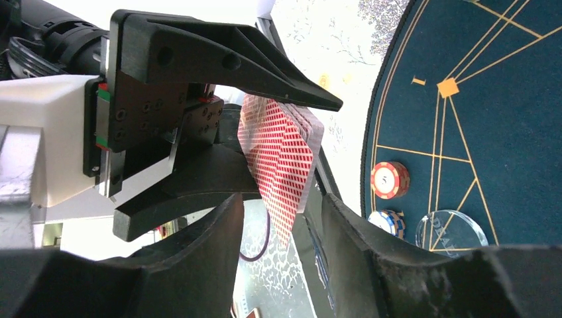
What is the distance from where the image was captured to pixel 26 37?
14.9 centimetres

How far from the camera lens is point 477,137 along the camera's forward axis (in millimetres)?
240

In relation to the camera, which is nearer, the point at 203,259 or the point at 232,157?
the point at 203,259

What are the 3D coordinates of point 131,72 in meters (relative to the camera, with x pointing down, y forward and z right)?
(-0.034, 0.107, -0.057)

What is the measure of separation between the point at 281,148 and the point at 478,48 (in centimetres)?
20.2

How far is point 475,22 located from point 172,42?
0.25 metres

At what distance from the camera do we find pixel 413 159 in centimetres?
29.6

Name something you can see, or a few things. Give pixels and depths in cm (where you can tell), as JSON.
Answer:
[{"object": "clear dealer disc", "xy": [450, 233]}, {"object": "orange chip", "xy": [390, 179], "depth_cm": 30.3}, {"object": "deck", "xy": [281, 149], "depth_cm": 16.1}]

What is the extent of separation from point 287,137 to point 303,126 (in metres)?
0.01

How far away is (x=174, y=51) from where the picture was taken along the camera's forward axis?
0.11 meters

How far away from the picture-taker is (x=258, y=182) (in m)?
0.19

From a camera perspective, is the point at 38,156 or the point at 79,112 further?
the point at 79,112

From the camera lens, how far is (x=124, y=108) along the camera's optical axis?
12.2 centimetres

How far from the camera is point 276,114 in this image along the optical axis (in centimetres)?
16.5

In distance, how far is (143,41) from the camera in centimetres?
10.1

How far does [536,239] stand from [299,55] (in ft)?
1.36

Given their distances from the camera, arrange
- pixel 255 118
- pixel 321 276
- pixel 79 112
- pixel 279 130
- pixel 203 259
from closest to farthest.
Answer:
1. pixel 203 259
2. pixel 79 112
3. pixel 279 130
4. pixel 255 118
5. pixel 321 276

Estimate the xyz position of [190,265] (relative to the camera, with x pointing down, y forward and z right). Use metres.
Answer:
(0.024, 0.067, -0.022)
